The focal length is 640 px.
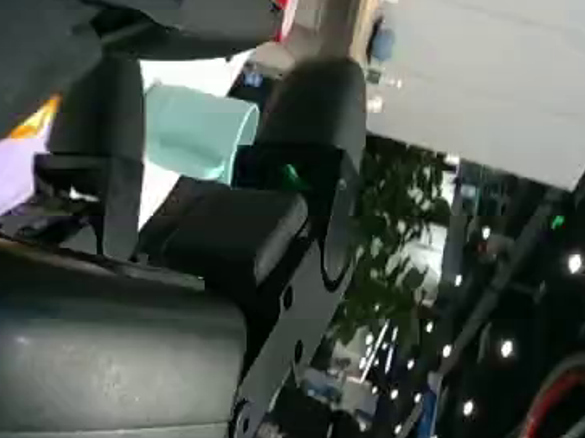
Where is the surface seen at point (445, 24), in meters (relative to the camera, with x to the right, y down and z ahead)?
(0.559, -0.713, 2.295)

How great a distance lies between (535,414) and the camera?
201.32 inches

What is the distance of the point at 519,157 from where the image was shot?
265.5cm

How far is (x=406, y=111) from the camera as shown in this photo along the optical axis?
2.604m

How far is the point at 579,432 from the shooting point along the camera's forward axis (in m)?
4.697

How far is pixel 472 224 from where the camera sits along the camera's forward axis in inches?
202.16

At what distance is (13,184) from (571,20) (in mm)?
2242

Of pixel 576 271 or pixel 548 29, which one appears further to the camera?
pixel 576 271

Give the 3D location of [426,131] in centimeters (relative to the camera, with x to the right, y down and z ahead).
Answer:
(55.6, -37.1, 266.0)

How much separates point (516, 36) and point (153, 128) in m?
2.041

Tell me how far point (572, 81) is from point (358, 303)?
2.651 meters

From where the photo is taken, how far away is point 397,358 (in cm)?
544.4

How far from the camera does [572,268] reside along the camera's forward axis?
4.833 meters

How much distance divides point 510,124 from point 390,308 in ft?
7.739

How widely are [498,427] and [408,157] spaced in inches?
104.73

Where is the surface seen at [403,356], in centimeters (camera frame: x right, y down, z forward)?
(91.7, 114.0, 542.4)

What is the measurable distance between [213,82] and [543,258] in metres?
4.807

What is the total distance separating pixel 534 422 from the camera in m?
5.145

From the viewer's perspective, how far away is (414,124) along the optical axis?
2.644 m
